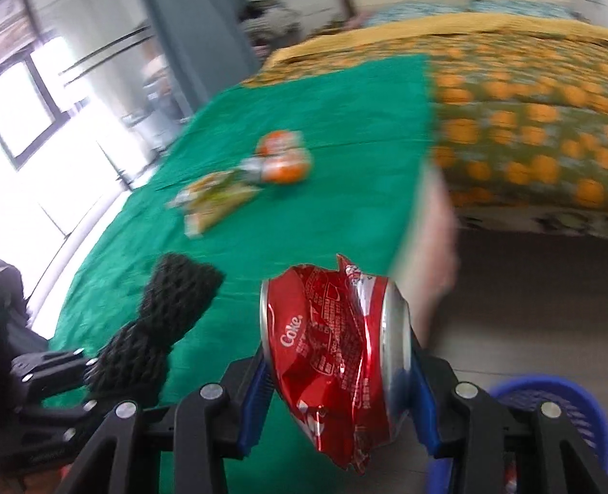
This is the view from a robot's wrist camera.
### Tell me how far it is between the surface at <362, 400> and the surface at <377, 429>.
1.3 cm

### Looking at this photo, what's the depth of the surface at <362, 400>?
7.8 cm

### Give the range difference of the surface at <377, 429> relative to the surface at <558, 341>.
-37.3 cm

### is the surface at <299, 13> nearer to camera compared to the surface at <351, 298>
no

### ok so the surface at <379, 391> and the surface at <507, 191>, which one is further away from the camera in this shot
the surface at <507, 191>

